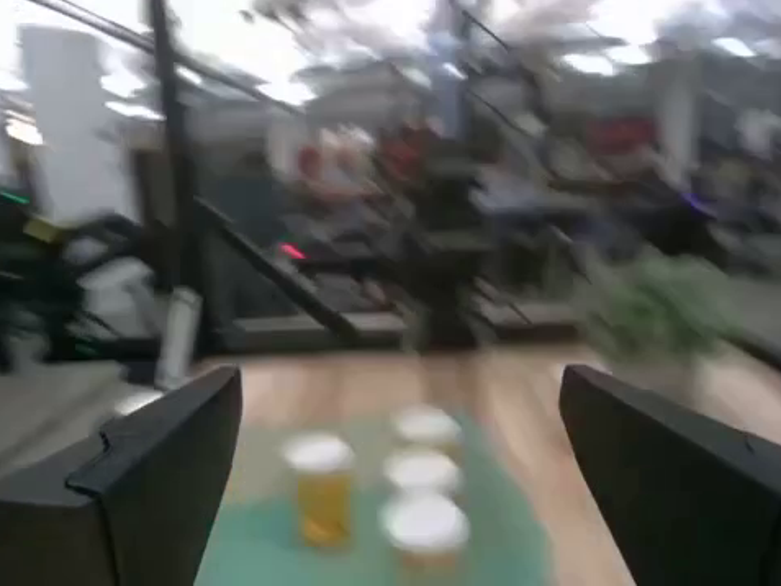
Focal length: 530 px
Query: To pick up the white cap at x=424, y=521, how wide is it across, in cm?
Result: 4.6
